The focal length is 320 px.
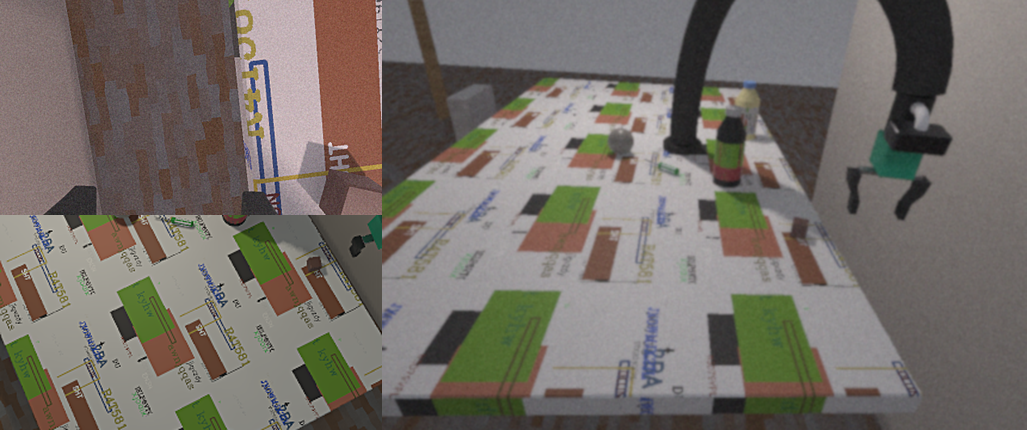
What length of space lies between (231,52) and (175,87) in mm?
187

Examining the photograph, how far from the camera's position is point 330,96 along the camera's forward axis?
186 mm

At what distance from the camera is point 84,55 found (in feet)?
2.957

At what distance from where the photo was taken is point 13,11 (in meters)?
0.613

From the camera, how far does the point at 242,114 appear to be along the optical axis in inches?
8.25

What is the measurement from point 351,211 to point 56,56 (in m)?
0.759

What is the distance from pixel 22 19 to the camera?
64.2 centimetres

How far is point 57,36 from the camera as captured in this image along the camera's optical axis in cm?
80.2

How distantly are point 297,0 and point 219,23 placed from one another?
2.388 feet

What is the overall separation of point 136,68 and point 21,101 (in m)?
0.355

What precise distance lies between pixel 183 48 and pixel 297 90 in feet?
2.402

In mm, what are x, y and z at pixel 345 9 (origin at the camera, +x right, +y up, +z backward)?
(88, 56, -178)

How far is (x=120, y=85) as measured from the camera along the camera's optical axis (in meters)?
0.914

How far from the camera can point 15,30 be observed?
61.5 cm

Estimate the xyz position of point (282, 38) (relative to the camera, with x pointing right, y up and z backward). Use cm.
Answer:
(5.3, 4.0, -18.1)

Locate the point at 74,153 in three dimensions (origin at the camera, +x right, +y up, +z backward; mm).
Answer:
(-297, -116, -826)

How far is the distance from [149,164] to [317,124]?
31.64 inches

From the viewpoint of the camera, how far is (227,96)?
91.7 cm
